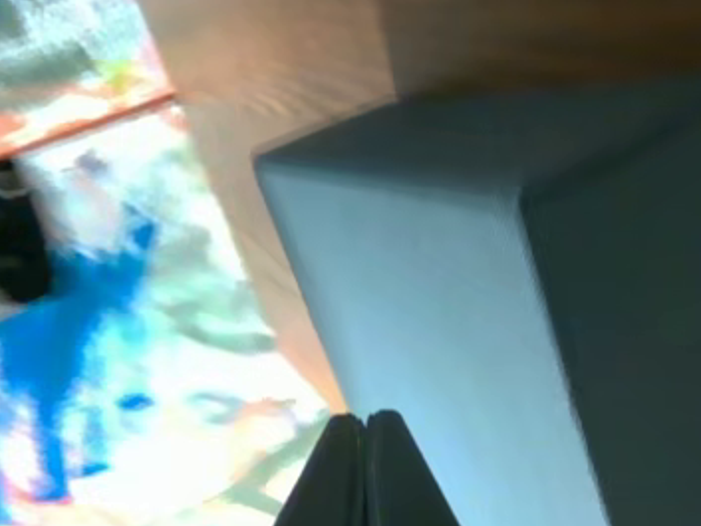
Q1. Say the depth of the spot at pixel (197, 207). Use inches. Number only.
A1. 48.6

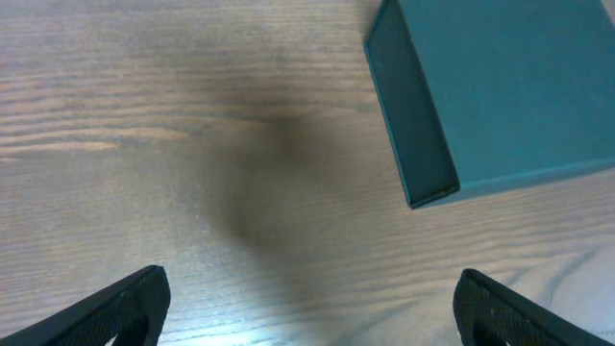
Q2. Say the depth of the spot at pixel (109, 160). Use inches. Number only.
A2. 10.4

